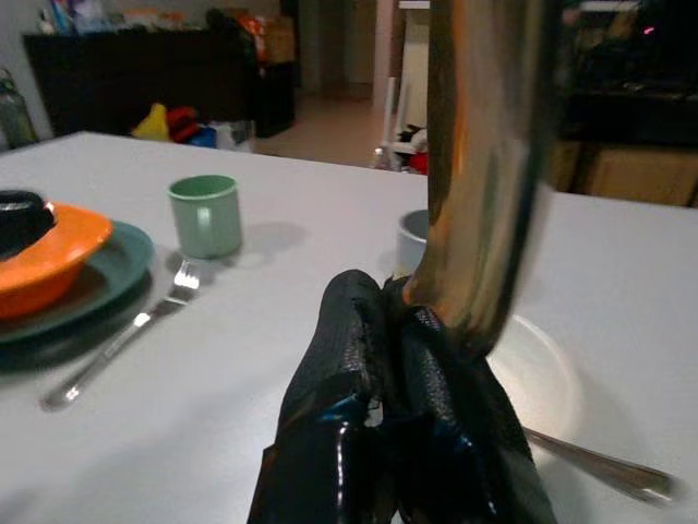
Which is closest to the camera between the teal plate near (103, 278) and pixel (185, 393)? pixel (185, 393)
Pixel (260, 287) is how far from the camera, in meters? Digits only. 0.455
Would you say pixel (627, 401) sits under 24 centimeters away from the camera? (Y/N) N
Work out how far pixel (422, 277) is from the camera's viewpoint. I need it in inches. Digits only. 3.1
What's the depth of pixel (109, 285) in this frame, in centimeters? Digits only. 43.0
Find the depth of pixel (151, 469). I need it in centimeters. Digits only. 27.6
